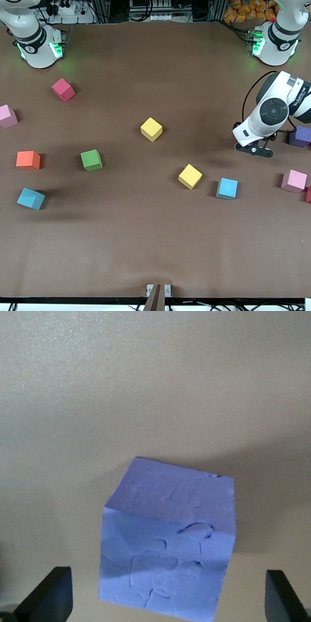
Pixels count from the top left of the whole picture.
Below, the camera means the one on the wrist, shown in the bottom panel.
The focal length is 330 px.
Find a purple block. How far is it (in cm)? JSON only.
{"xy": [169, 538], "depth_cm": 14.8}
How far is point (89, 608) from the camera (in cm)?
25.8
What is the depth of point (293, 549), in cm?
21.7
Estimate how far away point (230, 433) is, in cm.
18.9
